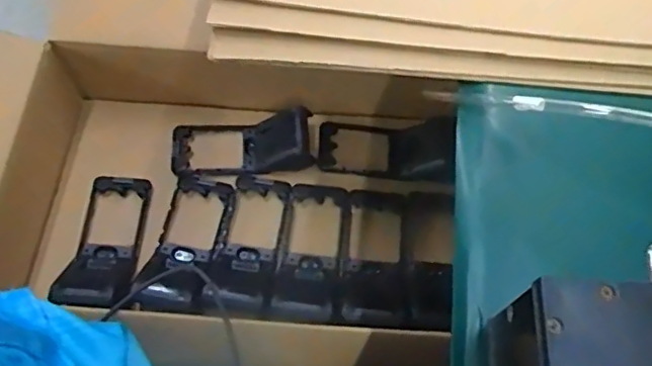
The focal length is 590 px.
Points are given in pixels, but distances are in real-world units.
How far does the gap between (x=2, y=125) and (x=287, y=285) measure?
14.33 inches

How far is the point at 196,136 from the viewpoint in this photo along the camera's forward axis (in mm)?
784

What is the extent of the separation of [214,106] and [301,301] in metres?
0.312

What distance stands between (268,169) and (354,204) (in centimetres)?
12.1

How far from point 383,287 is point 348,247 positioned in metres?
0.066

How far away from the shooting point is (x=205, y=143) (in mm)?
782

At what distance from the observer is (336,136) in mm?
776

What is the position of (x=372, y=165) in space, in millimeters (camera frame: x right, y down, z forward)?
(60, -23, 763)

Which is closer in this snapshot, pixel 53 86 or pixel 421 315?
pixel 421 315

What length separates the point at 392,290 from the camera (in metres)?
0.672

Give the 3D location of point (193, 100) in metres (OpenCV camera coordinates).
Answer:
(-0.180, -0.112, 0.801)

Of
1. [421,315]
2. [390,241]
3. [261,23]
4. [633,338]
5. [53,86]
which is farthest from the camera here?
[53,86]

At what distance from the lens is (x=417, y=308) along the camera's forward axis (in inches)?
25.42

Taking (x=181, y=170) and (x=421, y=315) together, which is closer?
(x=421, y=315)

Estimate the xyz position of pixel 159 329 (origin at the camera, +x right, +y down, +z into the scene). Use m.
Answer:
(-0.165, 0.145, 0.584)

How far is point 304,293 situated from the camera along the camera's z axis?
2.141 feet

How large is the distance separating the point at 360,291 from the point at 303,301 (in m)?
0.068

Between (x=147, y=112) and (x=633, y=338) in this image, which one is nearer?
(x=633, y=338)

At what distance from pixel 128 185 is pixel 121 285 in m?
0.152

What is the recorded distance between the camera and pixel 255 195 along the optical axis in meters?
0.747

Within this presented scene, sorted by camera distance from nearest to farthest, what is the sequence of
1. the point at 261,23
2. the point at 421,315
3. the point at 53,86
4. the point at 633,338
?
1. the point at 633,338
2. the point at 261,23
3. the point at 421,315
4. the point at 53,86

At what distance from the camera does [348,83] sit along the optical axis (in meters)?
0.756

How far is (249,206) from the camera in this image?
29.15 inches
